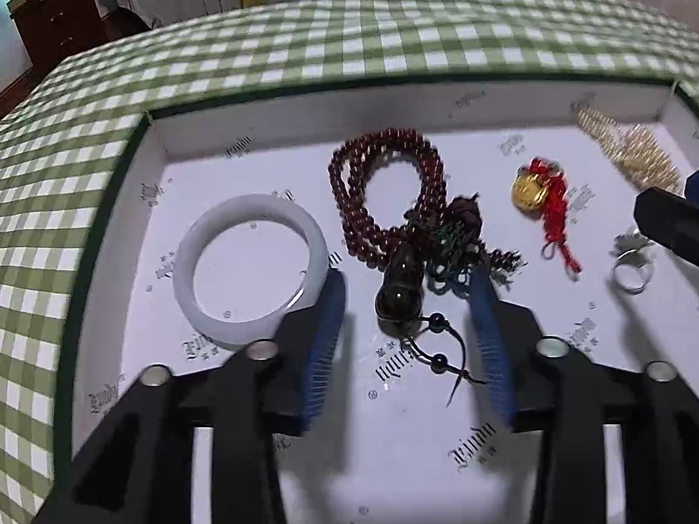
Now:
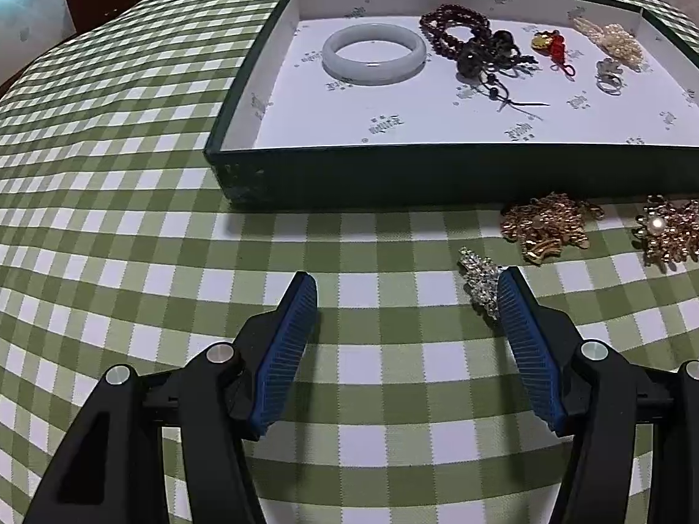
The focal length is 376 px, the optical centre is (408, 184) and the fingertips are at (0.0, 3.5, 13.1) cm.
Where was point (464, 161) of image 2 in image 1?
out of view
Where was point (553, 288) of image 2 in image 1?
out of view
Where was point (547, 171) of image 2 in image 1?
out of view
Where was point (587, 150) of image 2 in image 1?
out of view
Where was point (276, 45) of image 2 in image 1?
[123, 241]
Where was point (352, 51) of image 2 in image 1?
[222, 262]
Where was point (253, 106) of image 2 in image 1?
[92, 404]
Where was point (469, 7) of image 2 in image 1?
[413, 125]
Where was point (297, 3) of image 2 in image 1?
[154, 142]
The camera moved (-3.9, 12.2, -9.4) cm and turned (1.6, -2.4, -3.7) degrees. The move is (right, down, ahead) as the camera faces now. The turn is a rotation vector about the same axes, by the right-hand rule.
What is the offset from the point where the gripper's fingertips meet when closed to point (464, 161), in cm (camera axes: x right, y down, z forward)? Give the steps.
Match in image 1: out of view, so can't triangulate
Depth by eye ≈ 14.0 cm
Right of the camera = (x - centre x) · depth / focal length = (464 - 408) · 14.0 / 376 = 2.1 cm
Down from the camera = (y - centre y) · depth / focal length = (161 - 184) · 14.0 / 376 = -0.9 cm
Offset = (right, down, depth) - fingertips = (2.1, -0.9, 14.0) - (0.0, 3.5, 13.1) = (2.1, -4.4, 0.9) cm
Between the fingers? no
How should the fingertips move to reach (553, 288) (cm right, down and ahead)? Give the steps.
Match in image 1: out of view, so can't triangulate
Depth by eye ≈ 13.7 cm
Right of the camera ≈ 5.8 cm
Down from the camera ≈ 4.1 cm
Offset = (right, down, depth) - fingertips = (5.8, 4.1, 13.7) - (0.0, 3.5, 13.1) = (5.8, 0.6, 0.6) cm
Between the fingers? no
